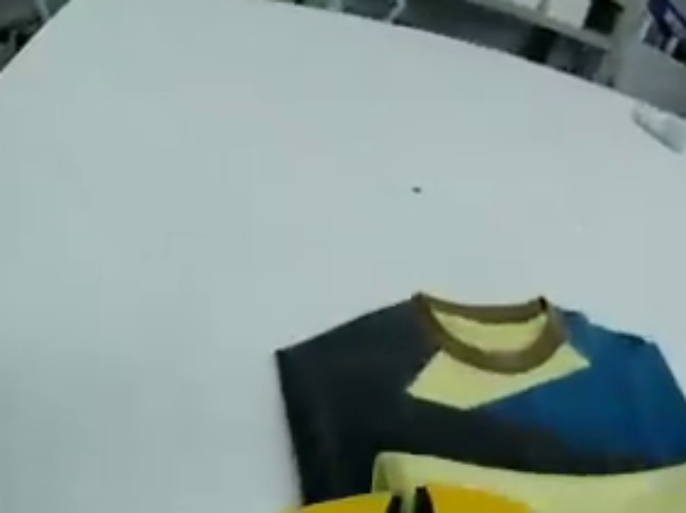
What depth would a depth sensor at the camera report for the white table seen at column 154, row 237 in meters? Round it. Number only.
0.37
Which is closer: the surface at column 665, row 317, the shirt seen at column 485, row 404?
shirt seen at column 485, row 404
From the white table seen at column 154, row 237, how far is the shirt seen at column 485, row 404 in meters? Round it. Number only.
0.27
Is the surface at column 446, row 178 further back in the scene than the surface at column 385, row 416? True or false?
true
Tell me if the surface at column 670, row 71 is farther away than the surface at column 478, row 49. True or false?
true
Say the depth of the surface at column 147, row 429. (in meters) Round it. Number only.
0.26
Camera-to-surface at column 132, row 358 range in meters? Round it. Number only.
0.29
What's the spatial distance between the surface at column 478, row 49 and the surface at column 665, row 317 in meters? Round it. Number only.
0.72
